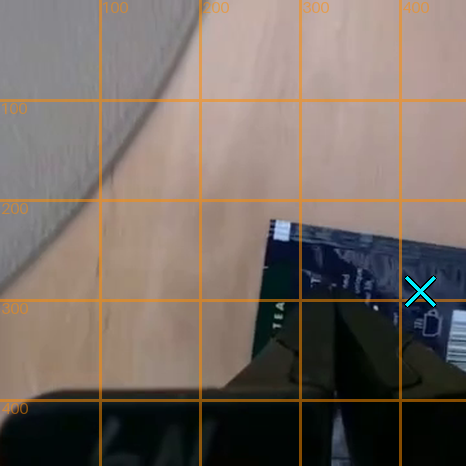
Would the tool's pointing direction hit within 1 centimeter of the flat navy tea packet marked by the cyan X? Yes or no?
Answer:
no
